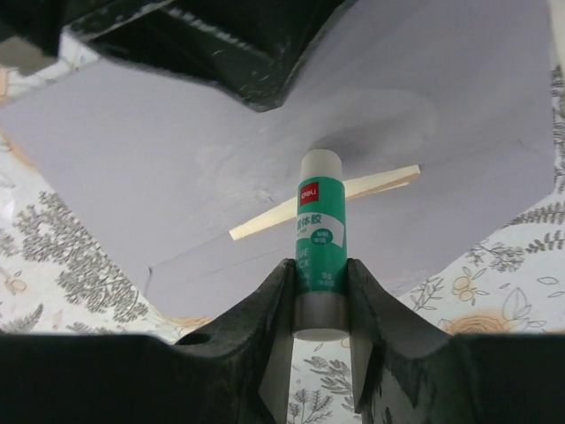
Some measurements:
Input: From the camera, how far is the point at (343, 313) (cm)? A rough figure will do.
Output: ~13 cm
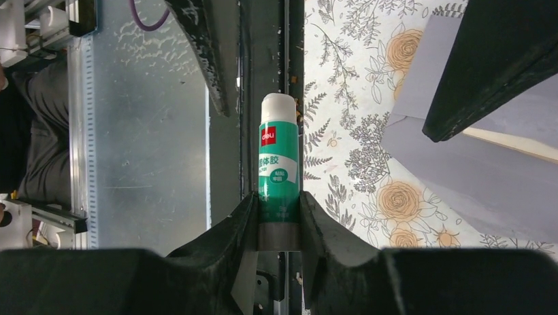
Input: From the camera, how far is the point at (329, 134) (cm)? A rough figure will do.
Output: ~33 cm
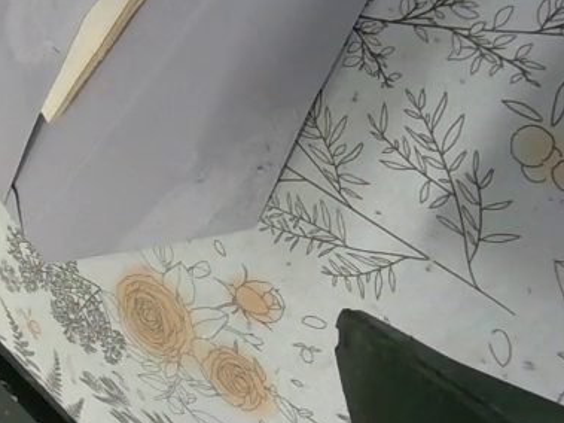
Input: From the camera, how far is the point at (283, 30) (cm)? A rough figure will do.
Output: ~18 cm
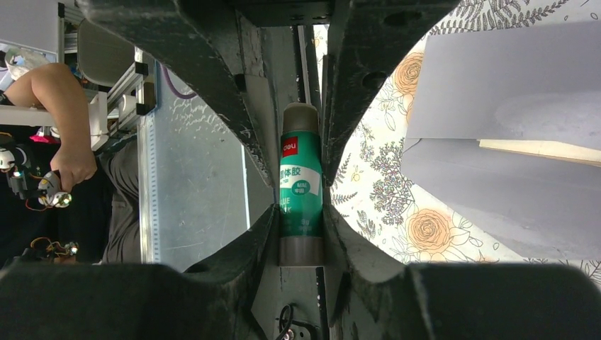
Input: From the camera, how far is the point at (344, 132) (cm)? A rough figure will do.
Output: ~12 cm
